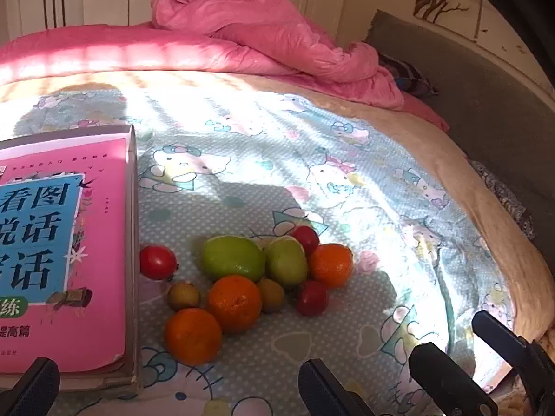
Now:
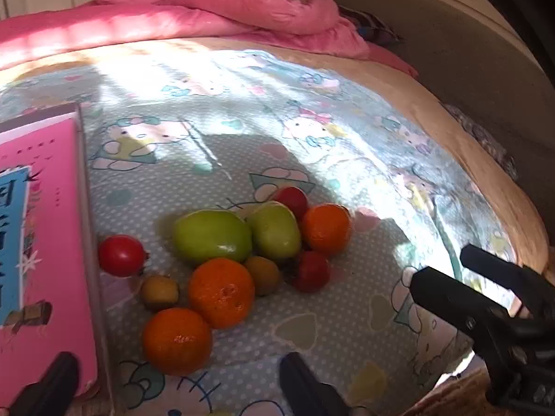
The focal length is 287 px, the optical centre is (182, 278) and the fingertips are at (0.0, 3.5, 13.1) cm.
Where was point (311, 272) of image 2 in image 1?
[312, 299]
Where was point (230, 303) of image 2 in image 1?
[240, 311]
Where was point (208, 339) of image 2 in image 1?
[218, 339]
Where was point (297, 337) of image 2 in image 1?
[292, 350]
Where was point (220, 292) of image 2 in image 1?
[233, 300]
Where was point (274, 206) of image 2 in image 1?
[288, 240]
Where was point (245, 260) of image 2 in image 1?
[257, 281]
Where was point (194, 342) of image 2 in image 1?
[206, 339]
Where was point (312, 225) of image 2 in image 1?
[318, 260]
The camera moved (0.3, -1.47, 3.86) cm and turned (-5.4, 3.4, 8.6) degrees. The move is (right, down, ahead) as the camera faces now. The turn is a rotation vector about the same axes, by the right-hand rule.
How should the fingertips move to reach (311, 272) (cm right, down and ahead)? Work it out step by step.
Same point in image 1: (312, 299)
Lens distortion: small
Without the rotation = (312, 299) rotated by (5.4, -3.4, -8.6) degrees = (292, 254)
Disparity in x = 292 - 311 = -19 px
Pixels from centre = 292 - 182 = 110 px
Depth = (focal length × move right - pixels from centre × move ahead) / disparity = (287 × 0.3 - 110 × 3.86) / (-19) = (86.1 - 424.6) / (-19) = -338.5 / (-19) = 17.8 cm
Right of the camera ≈ 8.6 cm
Down from the camera ≈ -0.4 cm
From the fingertips = (right, down, depth) - fingertips = (8.6, -0.4, 17.8) - (0.0, 3.5, 13.1) = (8.6, -3.9, 4.7) cm
Between the fingers? no
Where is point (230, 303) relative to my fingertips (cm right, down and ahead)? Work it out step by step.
Same point in image 1: (240, 311)
Lens distortion: small
Without the rotation = (240, 311) rotated by (5.4, -3.4, -8.6) degrees = (224, 276)
Disparity in y = 276 - 303 = -27 px
Pixels from centre = 276 - 278 = -2 px
Depth = (focal length × move down - pixels from centre × move ahead) / disparity = (287 × (-1.47) - (-2) × 3.86) / (-27) = (-421.89 - (-7.72)) / (-27) = -414.17 / (-27) = 15.3 cm
Right of the camera = (x - centre x) × depth / focal length = (230 - 182) × 15.3 / 287 = 2.6 cm
Down from the camera = (y - centre y) × depth / focal length = (303 - 278) × 15.3 / 287 = 1.3 cm
From the fingertips = (right, down, depth) - fingertips = (2.6, 1.3, 15.3) - (0.0, 3.5, 13.1) = (2.6, -2.2, 2.2) cm
Between the fingers? no
